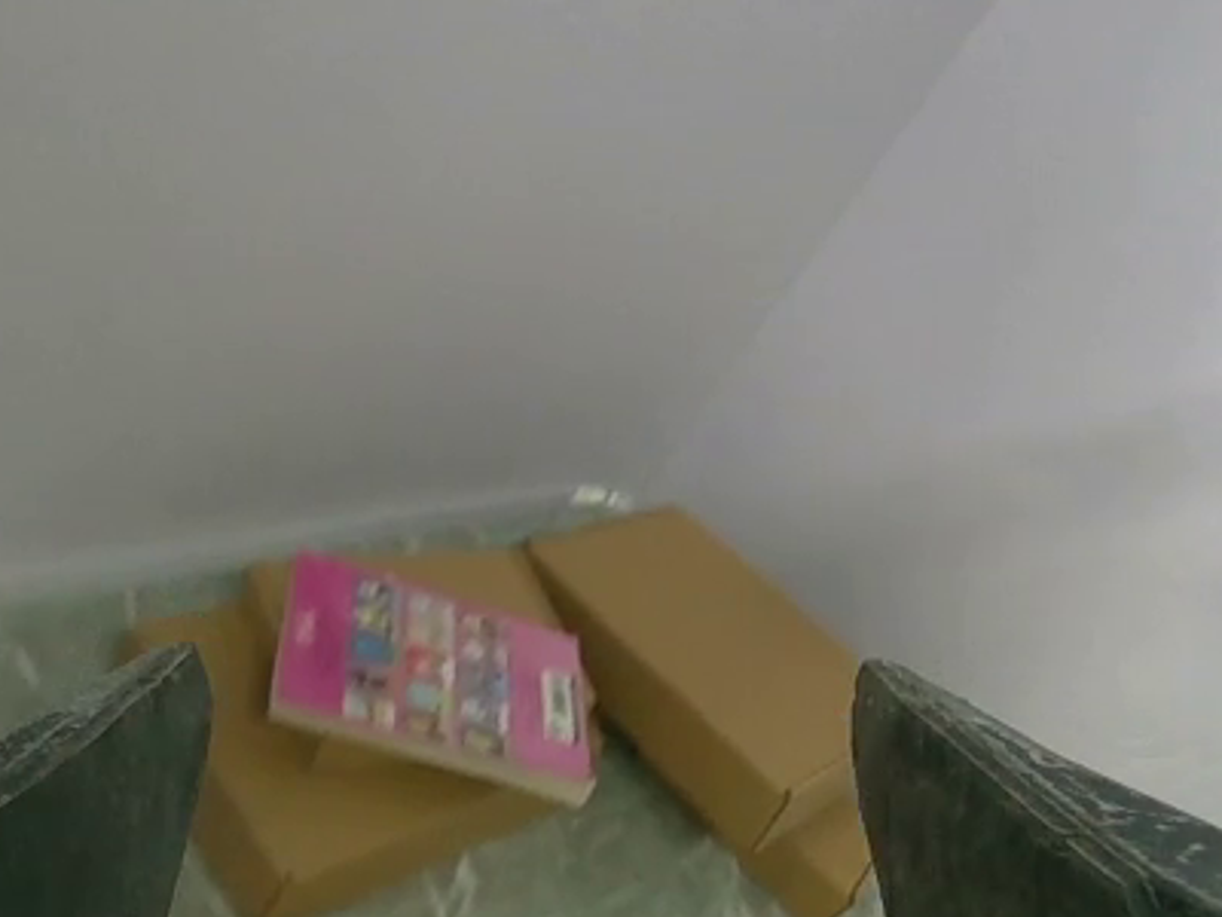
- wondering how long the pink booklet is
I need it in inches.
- approximately 7.7 inches
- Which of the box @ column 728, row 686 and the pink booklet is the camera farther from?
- the box
